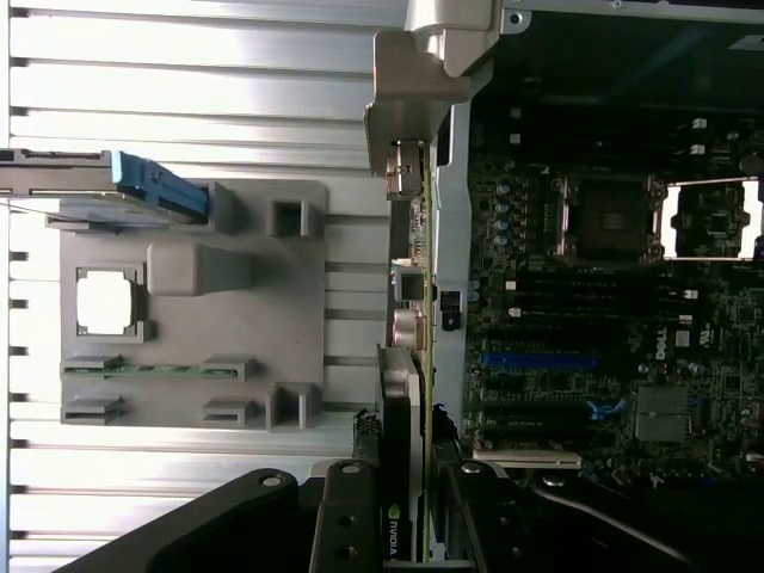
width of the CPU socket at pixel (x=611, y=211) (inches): 3.2
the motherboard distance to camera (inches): 15.0
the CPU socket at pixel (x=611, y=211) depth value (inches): 14.9
